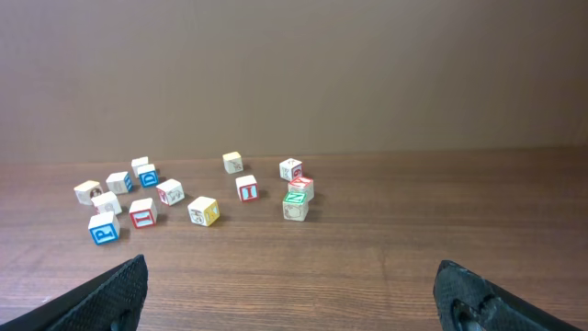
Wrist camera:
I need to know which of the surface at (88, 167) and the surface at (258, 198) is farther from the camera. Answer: The surface at (88, 167)
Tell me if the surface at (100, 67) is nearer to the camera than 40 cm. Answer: No
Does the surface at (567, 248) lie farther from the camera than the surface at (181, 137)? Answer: No
